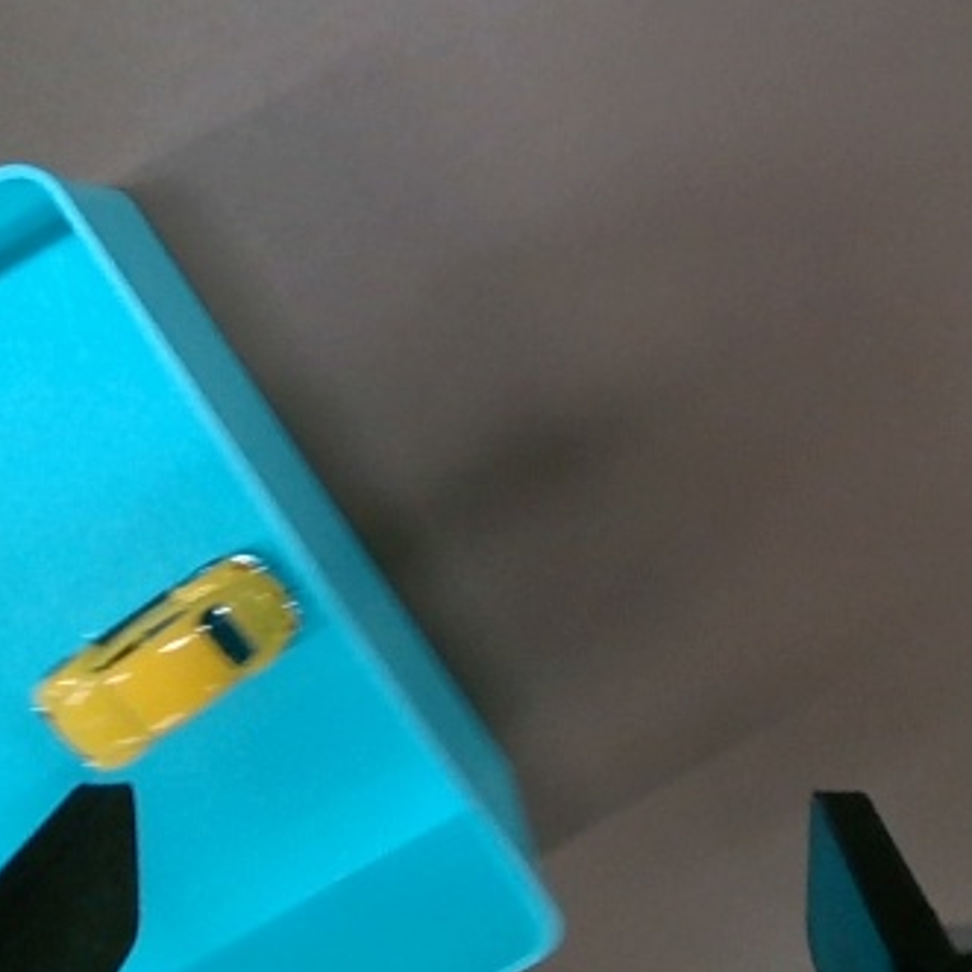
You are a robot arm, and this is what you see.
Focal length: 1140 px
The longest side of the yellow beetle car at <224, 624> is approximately 9.3 cm.
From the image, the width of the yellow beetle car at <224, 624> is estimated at 4.5 cm.
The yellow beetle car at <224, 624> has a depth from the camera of 41.7 cm.
